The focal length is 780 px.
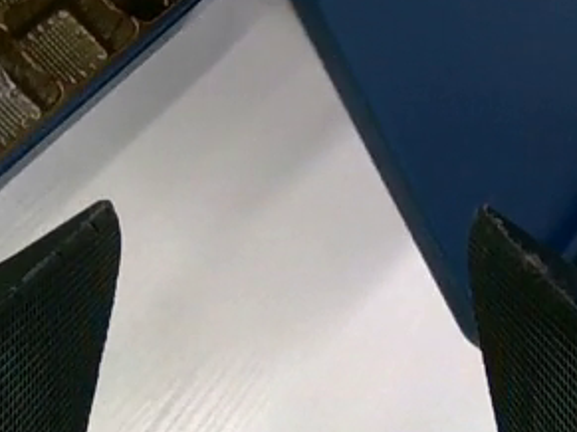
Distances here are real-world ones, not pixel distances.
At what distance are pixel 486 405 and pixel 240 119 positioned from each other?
8.04 inches

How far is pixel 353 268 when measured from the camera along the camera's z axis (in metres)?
0.411

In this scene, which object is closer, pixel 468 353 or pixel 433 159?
pixel 433 159

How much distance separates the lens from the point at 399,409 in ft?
1.358

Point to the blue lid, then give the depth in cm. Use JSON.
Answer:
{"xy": [500, 30], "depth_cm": 23.0}

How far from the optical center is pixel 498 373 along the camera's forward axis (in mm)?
127

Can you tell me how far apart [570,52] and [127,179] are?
0.212m

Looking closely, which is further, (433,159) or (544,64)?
(544,64)

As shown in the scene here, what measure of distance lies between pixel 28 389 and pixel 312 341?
0.303 meters

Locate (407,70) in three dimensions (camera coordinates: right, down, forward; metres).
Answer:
(0.032, -0.039, 0.204)

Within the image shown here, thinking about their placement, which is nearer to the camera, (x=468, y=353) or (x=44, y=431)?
(x=44, y=431)

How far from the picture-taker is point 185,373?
37.7 cm

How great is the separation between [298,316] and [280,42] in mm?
142

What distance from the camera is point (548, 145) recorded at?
0.807ft

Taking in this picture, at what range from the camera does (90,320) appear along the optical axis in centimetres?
13.0

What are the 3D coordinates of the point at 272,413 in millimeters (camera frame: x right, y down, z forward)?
(-8, 95, 390)

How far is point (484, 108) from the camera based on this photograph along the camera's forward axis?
8.87 inches

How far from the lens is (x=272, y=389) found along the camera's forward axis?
1.283 ft
